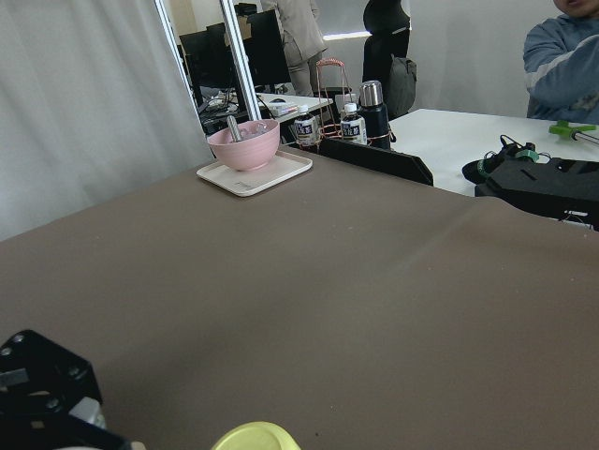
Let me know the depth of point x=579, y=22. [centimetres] 135 centimetres
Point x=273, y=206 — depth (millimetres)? 924 millimetres
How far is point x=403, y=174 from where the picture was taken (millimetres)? 912 millimetres
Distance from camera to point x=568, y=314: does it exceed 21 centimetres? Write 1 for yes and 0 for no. 1
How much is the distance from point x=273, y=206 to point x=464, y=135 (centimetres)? 74 centimetres
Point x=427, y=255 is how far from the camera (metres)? 0.65 metres
